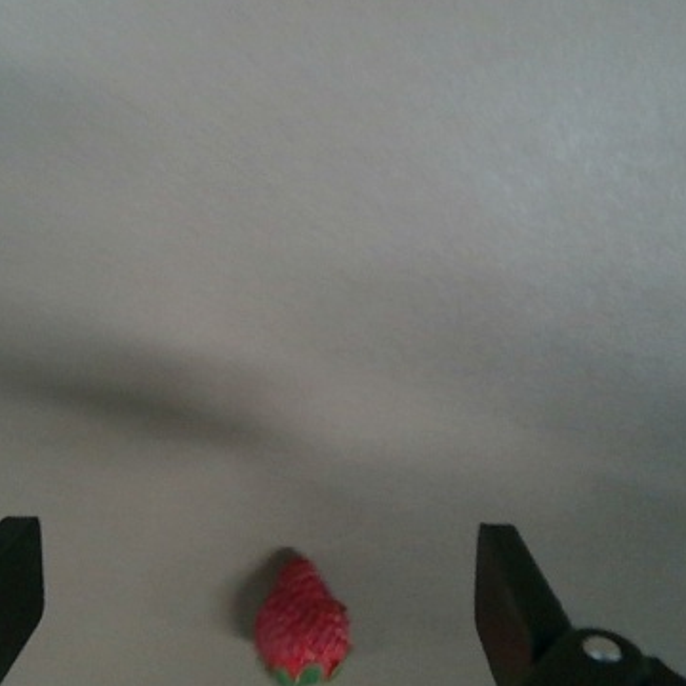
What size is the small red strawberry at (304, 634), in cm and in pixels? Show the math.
Real size ≈ 3.2 cm
Opposite edges: (271, 590), (332, 673)
Size in pixels = √((332 − 271)² + (673 − 590)²) = 103 px
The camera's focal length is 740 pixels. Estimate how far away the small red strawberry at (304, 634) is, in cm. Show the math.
Depth = focal length × real size / size in pixels = 740 × 3.2 / 103 = 23.0 cm
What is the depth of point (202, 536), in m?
0.240
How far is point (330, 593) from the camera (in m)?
0.245
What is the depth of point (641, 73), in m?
0.221
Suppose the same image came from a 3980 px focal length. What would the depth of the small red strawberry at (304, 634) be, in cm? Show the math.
Depth = focal length × real size / size in pixels = 3980 × 3.2 / 103 = 123.7 cm
